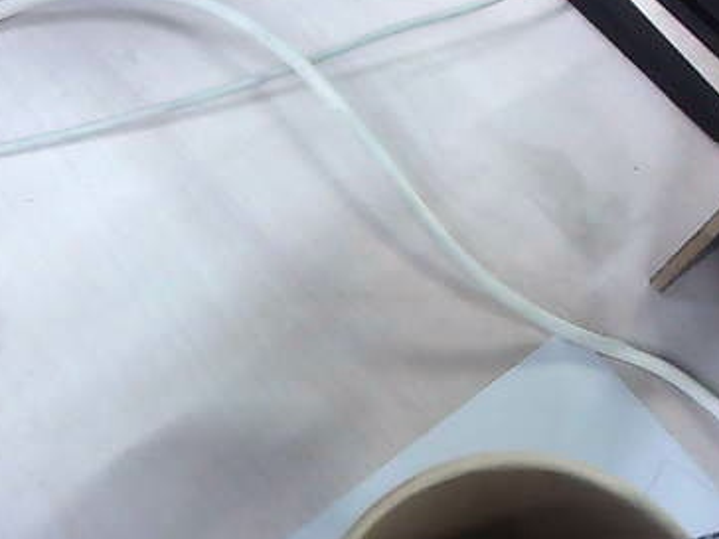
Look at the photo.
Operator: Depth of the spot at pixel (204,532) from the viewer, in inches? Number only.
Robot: 9.0
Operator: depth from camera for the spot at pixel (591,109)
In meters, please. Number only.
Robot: 0.311
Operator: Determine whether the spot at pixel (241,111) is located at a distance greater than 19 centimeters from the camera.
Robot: yes
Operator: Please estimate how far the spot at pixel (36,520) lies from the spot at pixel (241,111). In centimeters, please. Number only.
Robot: 13.6
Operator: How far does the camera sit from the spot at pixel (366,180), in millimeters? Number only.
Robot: 284
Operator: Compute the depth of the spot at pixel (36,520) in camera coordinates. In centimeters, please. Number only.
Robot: 22.4
